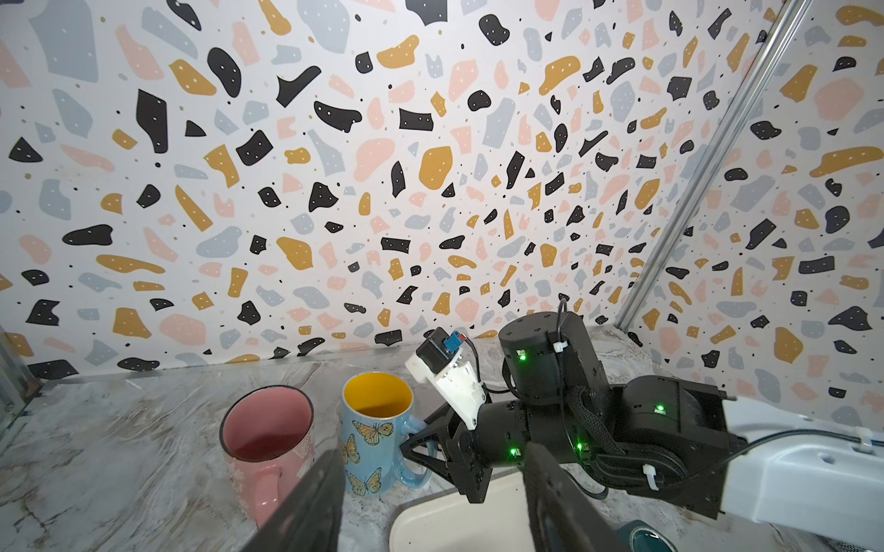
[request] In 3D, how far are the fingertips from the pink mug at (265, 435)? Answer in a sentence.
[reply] The gap between the jaw tips and the pink mug at (265, 435) is about 35 cm.
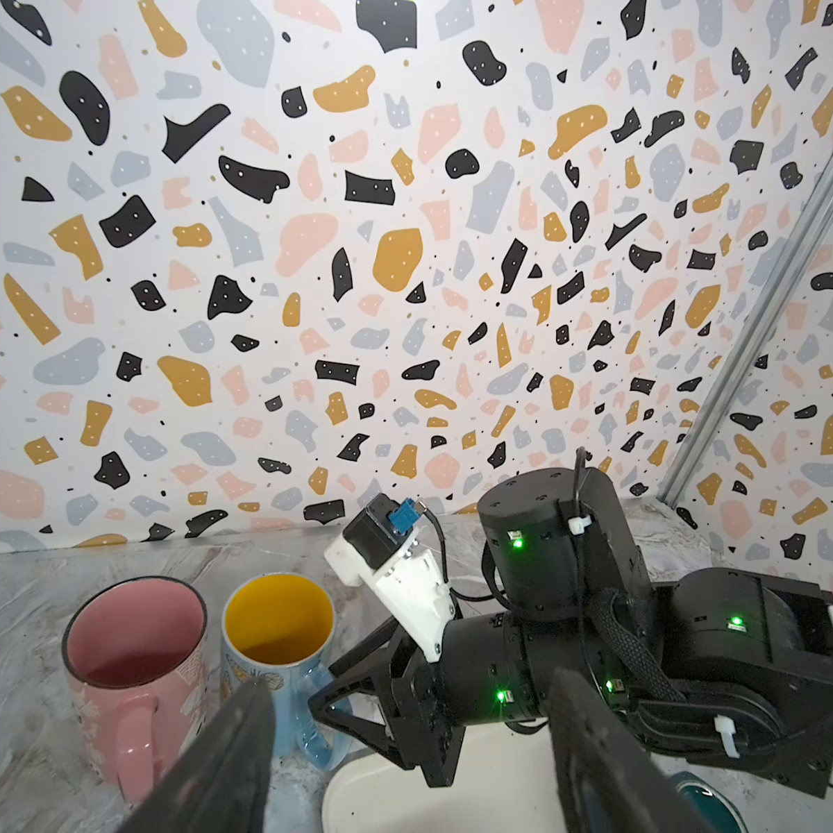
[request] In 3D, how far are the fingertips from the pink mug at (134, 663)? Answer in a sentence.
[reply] The gap between the jaw tips and the pink mug at (134, 663) is about 36 cm.
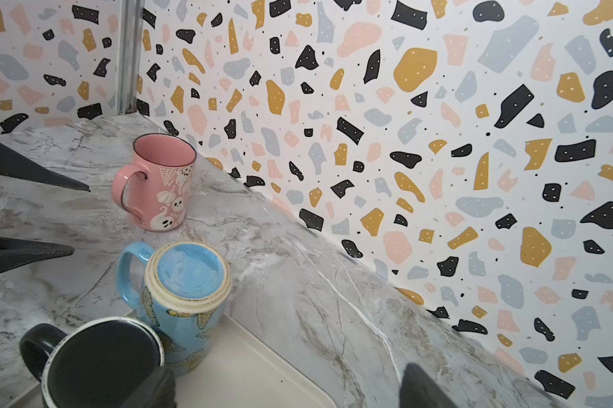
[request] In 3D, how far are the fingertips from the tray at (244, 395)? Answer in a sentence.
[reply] The gap between the jaw tips and the tray at (244, 395) is about 30 cm.
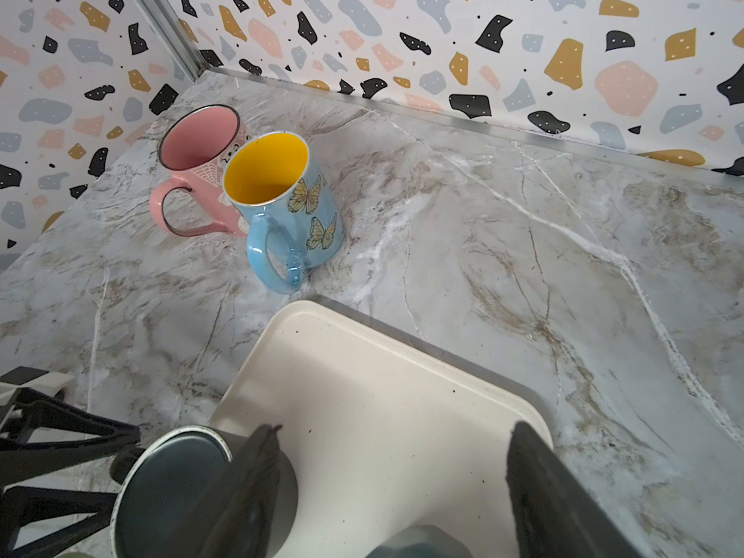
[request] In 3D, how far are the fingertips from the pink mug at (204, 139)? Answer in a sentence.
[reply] The gap between the jaw tips and the pink mug at (204, 139) is about 41 cm.
